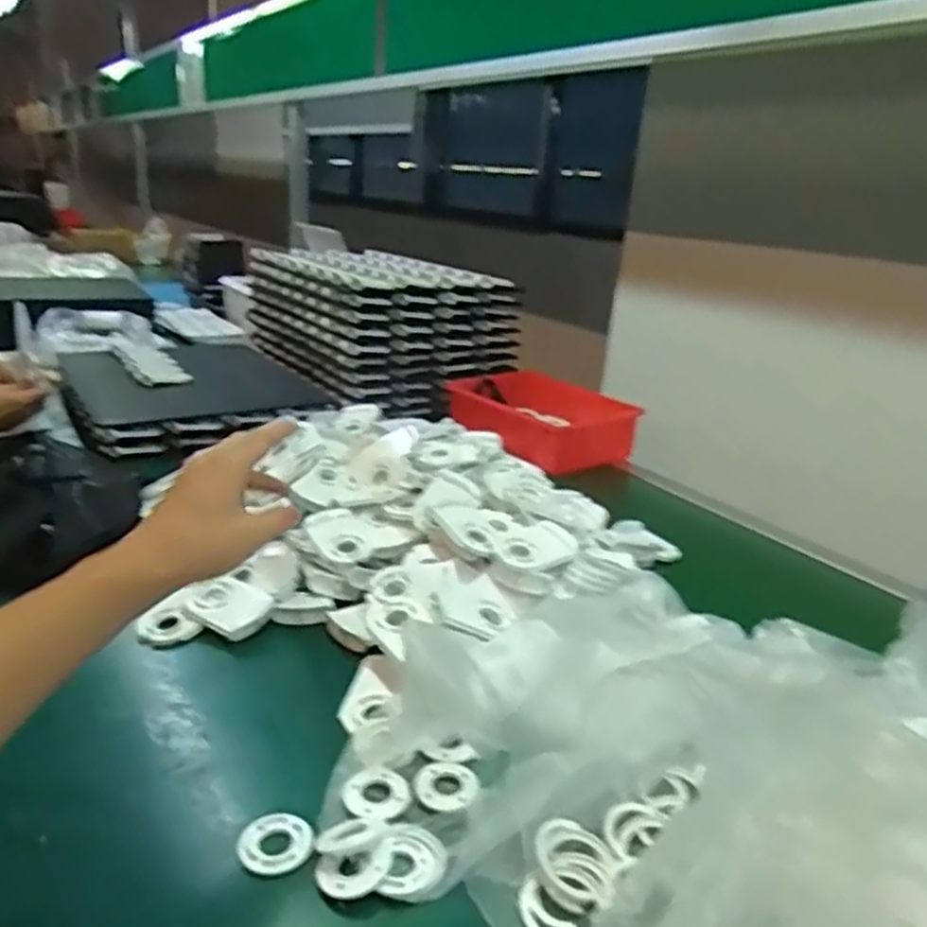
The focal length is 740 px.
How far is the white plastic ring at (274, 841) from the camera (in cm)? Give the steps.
Edge pixels: (236, 844), (313, 844)
Real span ≈ 4.9 cm
Apparent span = 313 - 236 = 77 px
Distance from the camera = focal length · real span / apparent span = 740 · 4.9 / 77 = 47.1 cm
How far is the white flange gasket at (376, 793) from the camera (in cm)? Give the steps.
Edge pixels: (341, 793), (411, 793)
Real span ≈ 4.9 cm
Apparent span = 411 - 341 = 70 px
Distance from the camera = focal length · real span / apparent span = 740 · 4.9 / 70 = 51.8 cm
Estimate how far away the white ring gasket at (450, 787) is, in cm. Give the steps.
Edge pixels: (412, 787), (480, 787)
Real span ≈ 4.8 cm
Apparent span = 480 - 412 = 68 px
Distance from the camera = focal length · real span / apparent span = 740 · 4.8 / 68 = 52.2 cm
